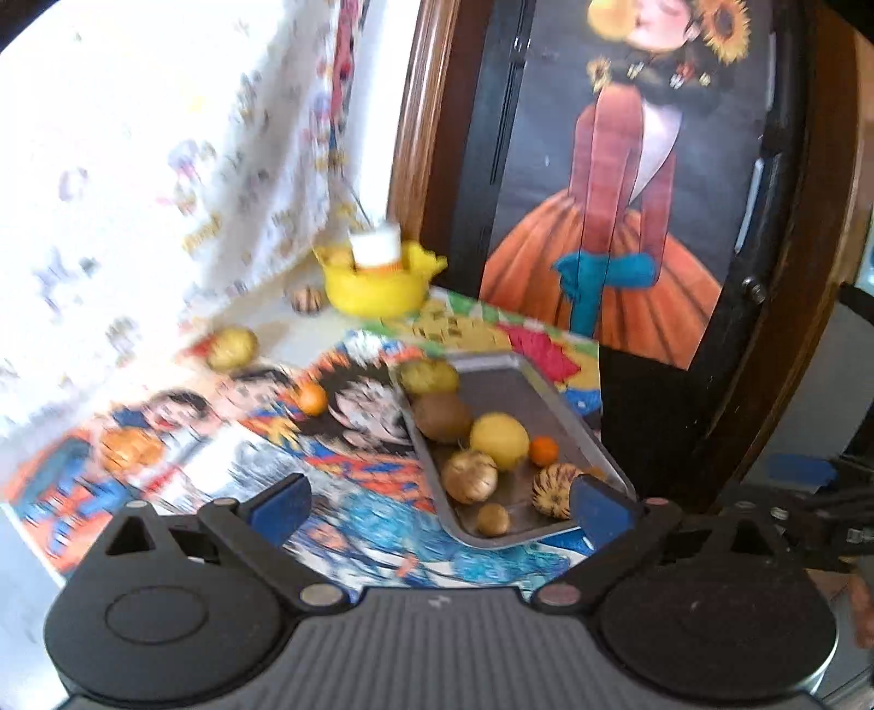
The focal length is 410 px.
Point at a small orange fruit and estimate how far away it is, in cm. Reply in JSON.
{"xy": [311, 395], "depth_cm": 42.4}
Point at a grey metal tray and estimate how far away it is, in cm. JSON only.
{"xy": [496, 380], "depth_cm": 54.4}
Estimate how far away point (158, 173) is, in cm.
27.8
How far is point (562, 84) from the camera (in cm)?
70.8
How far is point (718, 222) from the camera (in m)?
0.748
